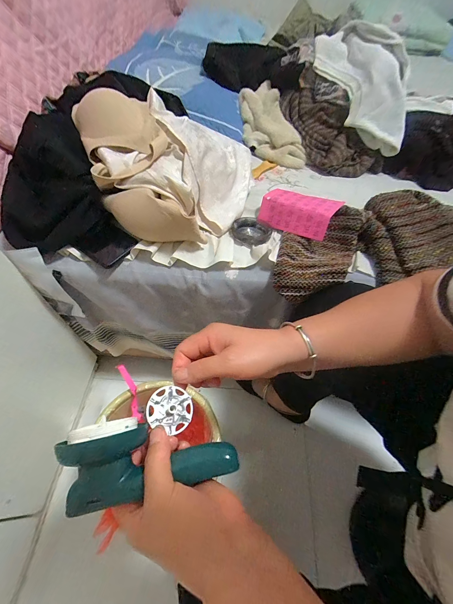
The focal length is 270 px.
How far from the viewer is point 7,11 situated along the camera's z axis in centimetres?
50.0

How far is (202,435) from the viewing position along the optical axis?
47.3cm

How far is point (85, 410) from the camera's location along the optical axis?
0.705 m

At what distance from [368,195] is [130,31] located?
125.2 cm

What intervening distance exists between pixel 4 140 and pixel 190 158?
1.036ft

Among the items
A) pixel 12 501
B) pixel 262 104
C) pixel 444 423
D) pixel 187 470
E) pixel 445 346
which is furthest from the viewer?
pixel 262 104

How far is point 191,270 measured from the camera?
46.1 cm

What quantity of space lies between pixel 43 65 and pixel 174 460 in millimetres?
811

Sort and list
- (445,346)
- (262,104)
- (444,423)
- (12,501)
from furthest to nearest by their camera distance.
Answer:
(262,104)
(12,501)
(445,346)
(444,423)

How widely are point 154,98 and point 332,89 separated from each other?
584mm

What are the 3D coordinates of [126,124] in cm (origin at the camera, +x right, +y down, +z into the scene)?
(-18.7, -33.0, 49.4)

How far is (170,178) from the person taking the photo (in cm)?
42.5

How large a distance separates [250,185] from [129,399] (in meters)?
0.492

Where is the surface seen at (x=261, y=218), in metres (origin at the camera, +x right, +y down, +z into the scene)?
(0.069, -0.165, 0.525)

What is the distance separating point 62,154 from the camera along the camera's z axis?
46.3cm

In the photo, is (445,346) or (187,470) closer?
(187,470)

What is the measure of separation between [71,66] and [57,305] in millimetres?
601

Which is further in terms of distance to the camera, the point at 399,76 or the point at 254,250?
the point at 399,76

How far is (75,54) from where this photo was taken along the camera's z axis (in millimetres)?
680

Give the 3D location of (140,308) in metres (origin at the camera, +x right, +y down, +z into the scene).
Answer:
(-0.169, 0.012, 0.520)

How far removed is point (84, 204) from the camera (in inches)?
18.57

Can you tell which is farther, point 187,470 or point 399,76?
point 399,76

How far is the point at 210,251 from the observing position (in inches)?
18.85
